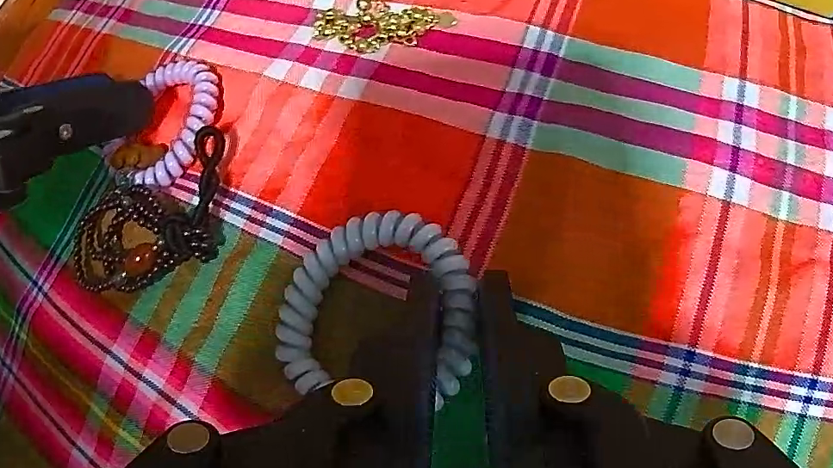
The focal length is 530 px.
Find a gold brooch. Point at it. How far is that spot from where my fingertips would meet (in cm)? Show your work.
Where the fingertips would meet: at (457, 301), depth ≈ 12.9 cm
Gold brooch: at (377, 26), depth ≈ 18.0 cm
Forward = object depth - fingertip depth = 18.0 - 12.9 = 5.1 cm
Right of the fingertips ≈ -2.7 cm
Down from the fingertips ≈ -8.2 cm
Total distance = √(forward² + right² + down²) = √(5.1² + (-2.7)² + (-8.2)²) = 10.0 cm
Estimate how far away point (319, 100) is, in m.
0.17
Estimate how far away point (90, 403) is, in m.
0.13
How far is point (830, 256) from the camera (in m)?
0.12
